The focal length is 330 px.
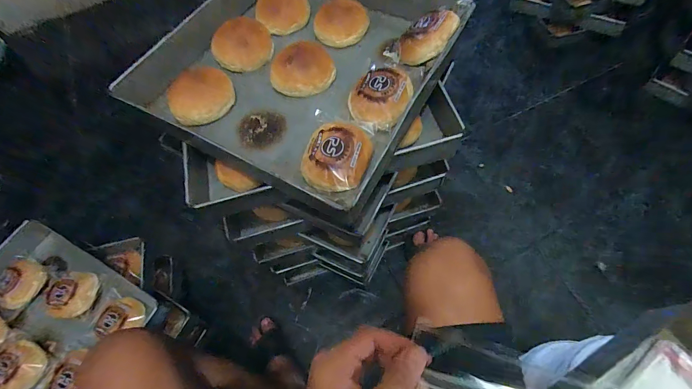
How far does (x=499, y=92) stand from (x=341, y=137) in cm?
104.5

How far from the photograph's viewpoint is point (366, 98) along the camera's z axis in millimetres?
474

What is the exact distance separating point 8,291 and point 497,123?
4.554 feet

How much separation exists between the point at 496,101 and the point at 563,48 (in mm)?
356

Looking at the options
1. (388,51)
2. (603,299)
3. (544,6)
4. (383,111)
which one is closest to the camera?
(383,111)

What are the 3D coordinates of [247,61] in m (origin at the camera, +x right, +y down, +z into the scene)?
(-0.161, -0.218, 0.543)

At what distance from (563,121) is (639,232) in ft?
1.373

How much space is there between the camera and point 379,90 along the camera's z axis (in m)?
0.473

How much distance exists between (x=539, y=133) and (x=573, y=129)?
10.8 cm

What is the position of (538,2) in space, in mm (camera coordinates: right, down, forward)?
(729, -727, 1262)

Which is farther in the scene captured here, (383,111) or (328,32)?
(328,32)

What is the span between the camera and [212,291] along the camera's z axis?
923 mm

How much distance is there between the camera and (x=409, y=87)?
0.490m

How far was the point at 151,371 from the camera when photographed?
428mm

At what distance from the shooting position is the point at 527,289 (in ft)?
3.015

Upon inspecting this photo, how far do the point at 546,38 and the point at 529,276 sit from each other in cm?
92.5

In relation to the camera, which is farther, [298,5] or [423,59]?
[298,5]

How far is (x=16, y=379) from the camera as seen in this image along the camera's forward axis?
621mm

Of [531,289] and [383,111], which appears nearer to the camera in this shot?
[383,111]

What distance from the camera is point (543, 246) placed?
939mm

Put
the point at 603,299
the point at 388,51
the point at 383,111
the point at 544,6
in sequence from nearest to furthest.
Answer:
the point at 383,111 < the point at 388,51 < the point at 603,299 < the point at 544,6

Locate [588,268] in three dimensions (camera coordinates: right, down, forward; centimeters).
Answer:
(64.3, 19.7, 88.3)

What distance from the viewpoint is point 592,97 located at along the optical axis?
1.222 meters
